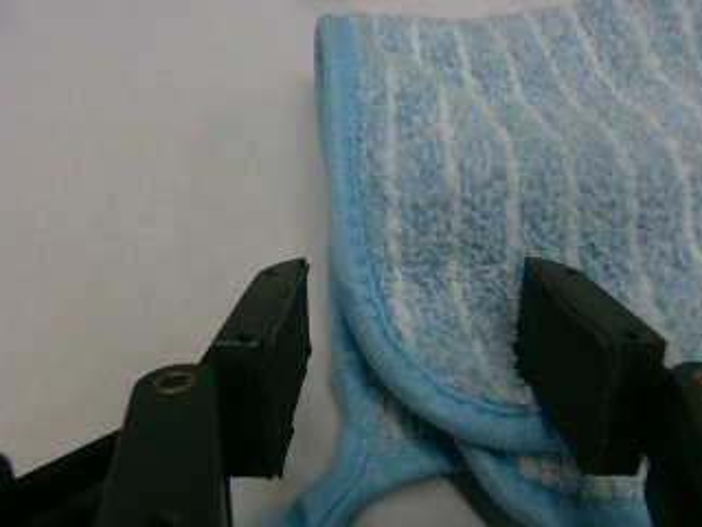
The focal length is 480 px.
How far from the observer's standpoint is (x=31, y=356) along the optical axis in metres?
0.125

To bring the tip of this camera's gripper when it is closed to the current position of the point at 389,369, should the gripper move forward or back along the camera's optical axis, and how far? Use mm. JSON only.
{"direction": "back", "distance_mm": 20}

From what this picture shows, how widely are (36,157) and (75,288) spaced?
0.187 ft

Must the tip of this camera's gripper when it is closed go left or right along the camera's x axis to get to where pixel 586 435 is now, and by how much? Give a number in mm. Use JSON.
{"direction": "right", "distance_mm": 21}

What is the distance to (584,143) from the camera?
4.38 inches

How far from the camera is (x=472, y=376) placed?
8.4 centimetres

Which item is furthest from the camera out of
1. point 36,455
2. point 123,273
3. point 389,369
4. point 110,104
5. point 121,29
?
point 121,29

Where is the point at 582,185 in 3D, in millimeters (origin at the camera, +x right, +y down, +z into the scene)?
(53, -18, 105)

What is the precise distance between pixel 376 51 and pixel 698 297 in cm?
10.1

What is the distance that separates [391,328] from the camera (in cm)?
10.0

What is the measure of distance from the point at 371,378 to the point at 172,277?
6.4 centimetres

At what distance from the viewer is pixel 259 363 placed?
6.9 centimetres

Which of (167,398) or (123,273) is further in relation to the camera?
(123,273)

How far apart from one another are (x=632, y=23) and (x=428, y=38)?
60mm

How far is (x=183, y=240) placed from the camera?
141 millimetres

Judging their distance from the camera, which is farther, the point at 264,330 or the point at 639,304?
the point at 639,304

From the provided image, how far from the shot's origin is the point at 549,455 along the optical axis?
0.263 ft

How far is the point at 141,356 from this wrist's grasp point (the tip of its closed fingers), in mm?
70

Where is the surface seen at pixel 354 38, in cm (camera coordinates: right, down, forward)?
(0.1, -6.4, 13.6)

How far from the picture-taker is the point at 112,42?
191 millimetres

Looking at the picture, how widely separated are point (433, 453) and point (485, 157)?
2.67 inches

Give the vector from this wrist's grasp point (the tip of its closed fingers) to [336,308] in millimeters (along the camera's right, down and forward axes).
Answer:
(-18, 3, 8)

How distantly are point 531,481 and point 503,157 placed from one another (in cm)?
6.9

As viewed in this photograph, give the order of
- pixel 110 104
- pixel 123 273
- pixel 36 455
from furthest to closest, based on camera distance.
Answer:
1. pixel 110 104
2. pixel 123 273
3. pixel 36 455

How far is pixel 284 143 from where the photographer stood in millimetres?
158

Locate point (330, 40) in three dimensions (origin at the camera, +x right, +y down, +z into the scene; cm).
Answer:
(-0.6, -6.3, 13.5)

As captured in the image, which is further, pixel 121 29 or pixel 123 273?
pixel 121 29
